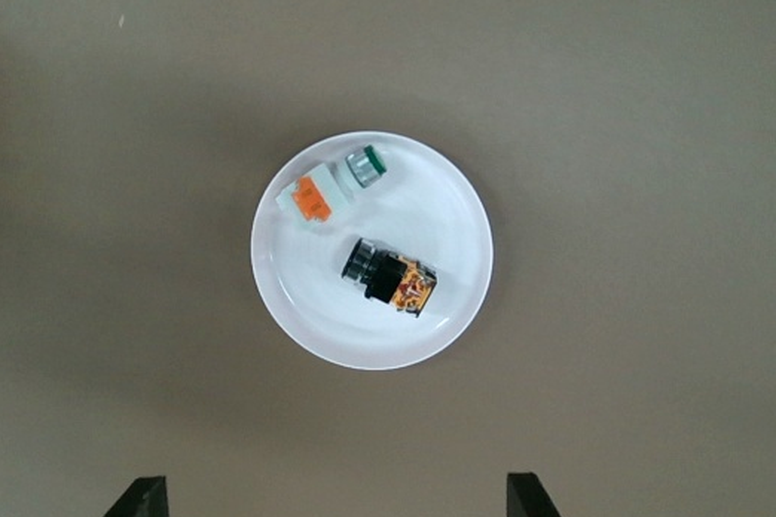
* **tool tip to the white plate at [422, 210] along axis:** 28.1cm
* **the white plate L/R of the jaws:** Right
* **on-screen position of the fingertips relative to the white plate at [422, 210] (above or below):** Below
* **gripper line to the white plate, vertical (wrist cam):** Up 7.7cm
